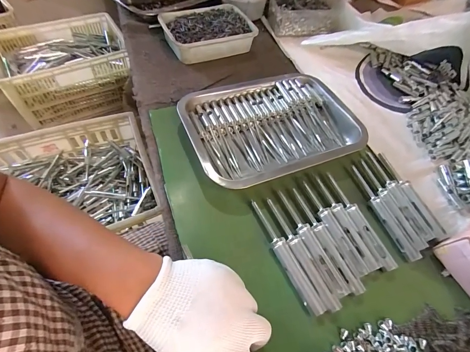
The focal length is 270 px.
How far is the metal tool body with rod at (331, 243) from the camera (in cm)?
33.3
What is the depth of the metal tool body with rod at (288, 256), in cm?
31.1
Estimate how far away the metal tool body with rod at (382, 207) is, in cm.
36.1
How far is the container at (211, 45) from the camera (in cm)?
54.4
